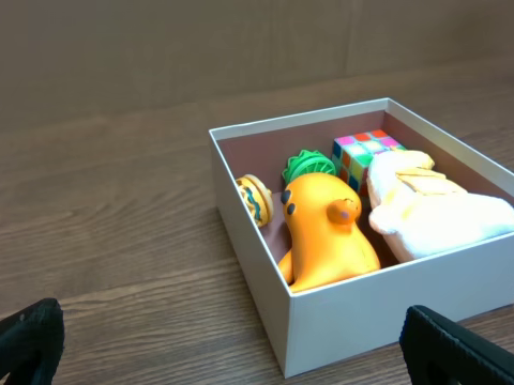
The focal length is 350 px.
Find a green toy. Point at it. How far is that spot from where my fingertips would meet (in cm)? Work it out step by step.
Where the fingertips would meet: at (230, 316), depth ≈ 9.5 cm
Green toy: at (307, 166), depth ≈ 33.9 cm
Ahead = object depth − fingertip depth = 33.9 − 9.5 = 24.4 cm
Right of the fingertips ≈ 7.3 cm
Down from the fingertips ≈ -6.0 cm
Distance = √(ahead² + right² + down²) = √(24.4² + 7.3² + (-6.0)²) = 26.2 cm
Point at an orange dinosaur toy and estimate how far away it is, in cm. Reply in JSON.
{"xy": [326, 232], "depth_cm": 24.8}
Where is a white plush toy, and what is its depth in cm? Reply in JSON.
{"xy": [432, 209], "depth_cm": 24.4}
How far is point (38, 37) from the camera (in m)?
0.484
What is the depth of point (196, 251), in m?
0.325
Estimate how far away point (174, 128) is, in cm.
52.2
